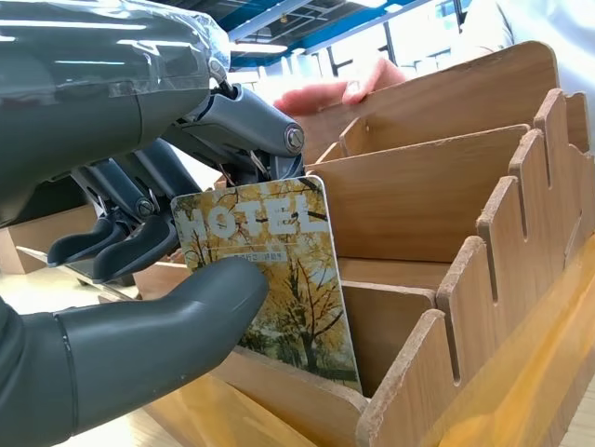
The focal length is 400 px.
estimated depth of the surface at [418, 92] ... 24.1 cm
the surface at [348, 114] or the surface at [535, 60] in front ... the surface at [535, 60]
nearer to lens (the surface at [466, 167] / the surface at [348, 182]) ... the surface at [466, 167]
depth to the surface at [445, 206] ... 20.9 cm
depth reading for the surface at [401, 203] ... 22.0 cm
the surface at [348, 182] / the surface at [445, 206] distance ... 5.3 cm
